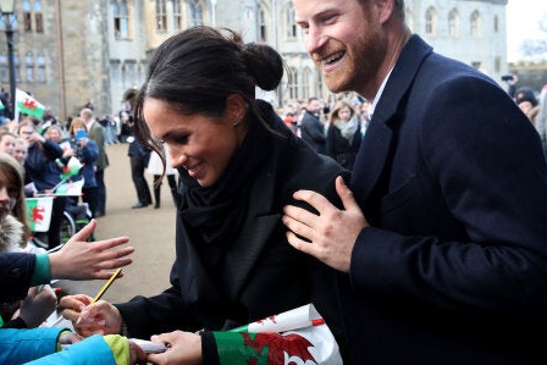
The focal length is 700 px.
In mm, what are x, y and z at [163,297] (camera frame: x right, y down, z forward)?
(-390, 405, 2461)

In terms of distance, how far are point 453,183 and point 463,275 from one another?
0.21 m

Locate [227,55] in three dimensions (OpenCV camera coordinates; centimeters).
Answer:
(-14, -38, 211)

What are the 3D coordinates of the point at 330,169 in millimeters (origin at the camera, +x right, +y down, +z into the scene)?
(164, -39, 2035)

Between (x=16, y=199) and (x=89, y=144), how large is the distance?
729 centimetres

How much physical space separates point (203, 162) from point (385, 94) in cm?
57

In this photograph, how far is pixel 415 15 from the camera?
171ft

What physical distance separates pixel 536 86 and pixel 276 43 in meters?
25.2

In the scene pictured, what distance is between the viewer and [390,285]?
166 centimetres

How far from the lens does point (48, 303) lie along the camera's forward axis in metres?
3.05

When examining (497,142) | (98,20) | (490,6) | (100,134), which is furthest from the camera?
(490,6)

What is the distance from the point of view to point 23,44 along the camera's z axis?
34757 millimetres

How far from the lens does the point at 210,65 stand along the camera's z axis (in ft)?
6.78

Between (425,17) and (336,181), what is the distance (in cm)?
5432

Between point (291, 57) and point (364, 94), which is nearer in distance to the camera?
point (364, 94)

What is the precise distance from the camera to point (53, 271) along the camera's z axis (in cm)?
256

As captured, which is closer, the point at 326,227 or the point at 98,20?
the point at 326,227

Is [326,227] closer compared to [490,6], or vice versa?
[326,227]

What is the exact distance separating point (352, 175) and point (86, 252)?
3.61ft

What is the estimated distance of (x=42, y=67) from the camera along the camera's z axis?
35372 millimetres

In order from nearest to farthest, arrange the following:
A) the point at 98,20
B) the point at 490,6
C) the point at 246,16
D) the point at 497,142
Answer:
the point at 497,142 → the point at 98,20 → the point at 246,16 → the point at 490,6

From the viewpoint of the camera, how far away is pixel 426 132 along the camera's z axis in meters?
1.66

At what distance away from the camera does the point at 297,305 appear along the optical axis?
2.02 meters
